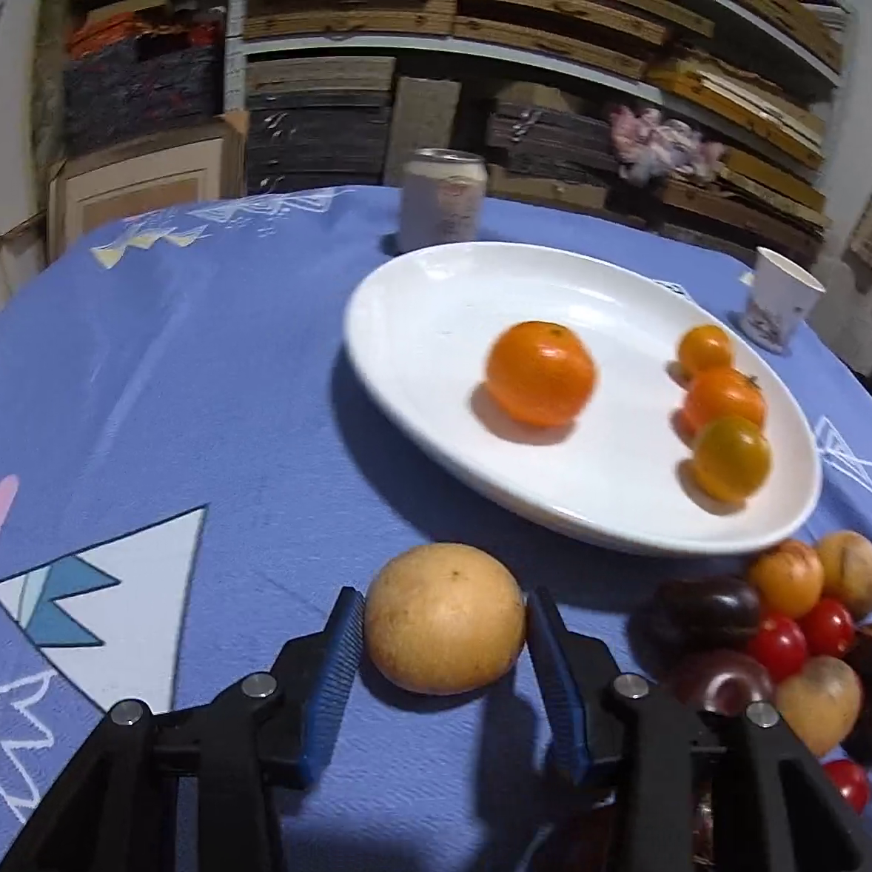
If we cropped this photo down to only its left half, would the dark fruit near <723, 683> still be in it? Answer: no
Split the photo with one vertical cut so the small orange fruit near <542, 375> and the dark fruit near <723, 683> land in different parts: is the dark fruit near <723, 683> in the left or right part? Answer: right
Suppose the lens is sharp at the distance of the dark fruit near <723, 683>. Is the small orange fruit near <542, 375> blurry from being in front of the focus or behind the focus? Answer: behind the focus
